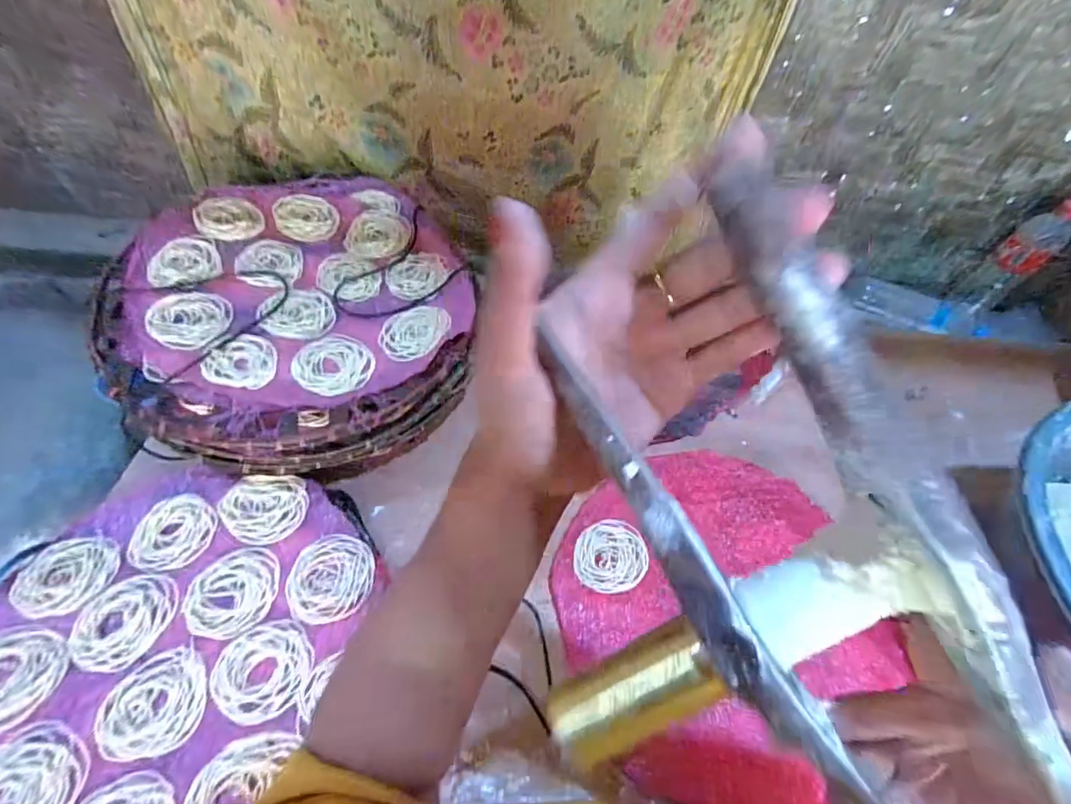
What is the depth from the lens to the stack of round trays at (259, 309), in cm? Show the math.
Edge pixels: (90, 328), (474, 328)
Actual span parallel to the image plane ~ 45.8 cm
Span in the image = 474 - 90 = 384 px
Focal length ~ 480 px
Distance = focal length * actual span / span in the image = 480 * 45.8 / 384 = 57.2 cm
